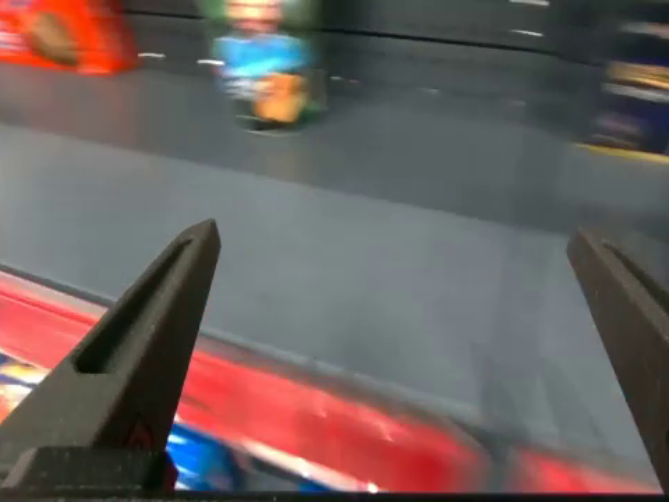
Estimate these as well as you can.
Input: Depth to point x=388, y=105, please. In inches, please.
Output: That's 16.8 in.
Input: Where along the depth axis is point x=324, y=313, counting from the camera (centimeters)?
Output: Its depth is about 23.4 cm.
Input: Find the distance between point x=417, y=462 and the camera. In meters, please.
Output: Approximately 0.200 m.
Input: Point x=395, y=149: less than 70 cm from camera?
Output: yes
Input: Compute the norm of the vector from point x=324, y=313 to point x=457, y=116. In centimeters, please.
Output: Just about 26.0 cm.
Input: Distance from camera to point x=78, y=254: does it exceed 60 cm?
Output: no
